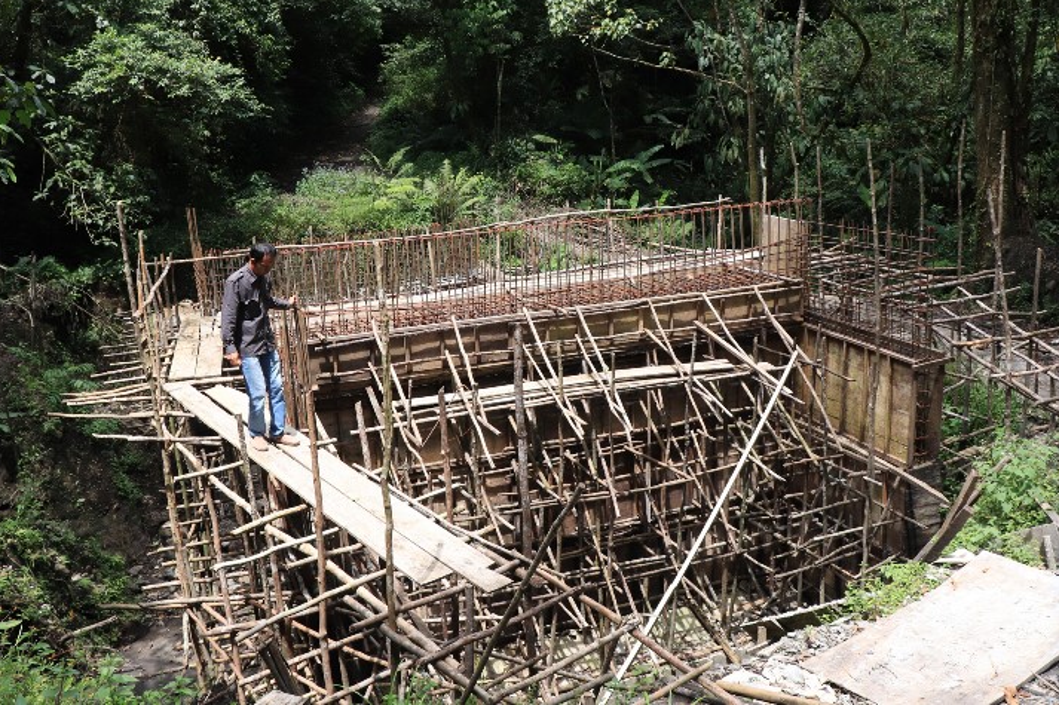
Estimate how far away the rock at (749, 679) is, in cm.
690.6
